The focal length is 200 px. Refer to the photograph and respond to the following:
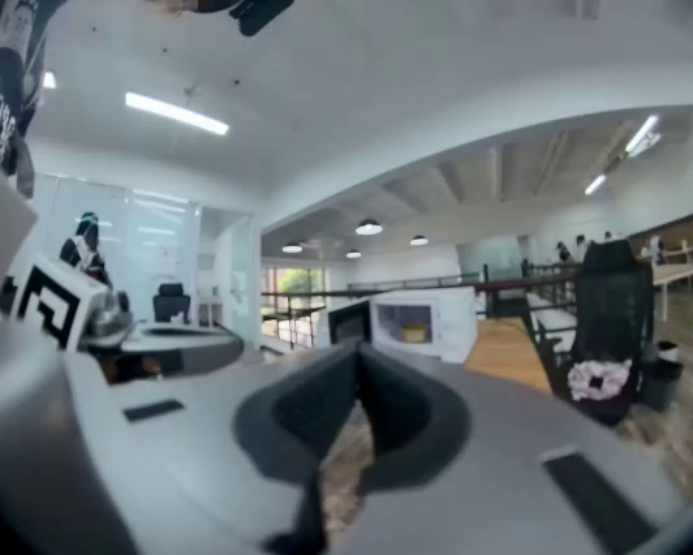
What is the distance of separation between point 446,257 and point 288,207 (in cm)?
450.0

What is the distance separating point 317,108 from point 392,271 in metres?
5.048

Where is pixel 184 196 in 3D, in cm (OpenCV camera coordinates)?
(-257.5, -117.5, 242.4)

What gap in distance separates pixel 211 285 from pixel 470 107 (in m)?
6.025

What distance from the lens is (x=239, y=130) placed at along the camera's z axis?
246.7cm

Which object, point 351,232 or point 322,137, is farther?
point 351,232

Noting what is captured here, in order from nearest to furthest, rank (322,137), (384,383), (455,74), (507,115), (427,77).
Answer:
(384,383), (507,115), (455,74), (427,77), (322,137)

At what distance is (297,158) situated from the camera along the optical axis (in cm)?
275.2

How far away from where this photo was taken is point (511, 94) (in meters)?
0.877

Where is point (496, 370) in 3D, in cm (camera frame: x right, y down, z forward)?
(48.8, 32.8, 53.0)

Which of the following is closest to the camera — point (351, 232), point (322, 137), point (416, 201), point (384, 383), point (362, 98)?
point (384, 383)

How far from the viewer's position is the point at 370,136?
1.842 metres

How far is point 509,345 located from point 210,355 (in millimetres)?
984

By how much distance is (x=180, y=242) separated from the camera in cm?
249.1

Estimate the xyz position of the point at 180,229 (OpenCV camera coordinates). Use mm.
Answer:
(-2611, -649, 2508)

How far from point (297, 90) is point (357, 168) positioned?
154.1 cm

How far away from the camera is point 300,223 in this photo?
237.48 inches

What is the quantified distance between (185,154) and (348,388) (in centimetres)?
423.4

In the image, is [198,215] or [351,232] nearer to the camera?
[198,215]

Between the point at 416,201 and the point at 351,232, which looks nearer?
the point at 416,201

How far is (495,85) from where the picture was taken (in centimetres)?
94.1

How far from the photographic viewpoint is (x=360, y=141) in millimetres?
1934

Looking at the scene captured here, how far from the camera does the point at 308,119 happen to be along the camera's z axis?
8.051ft
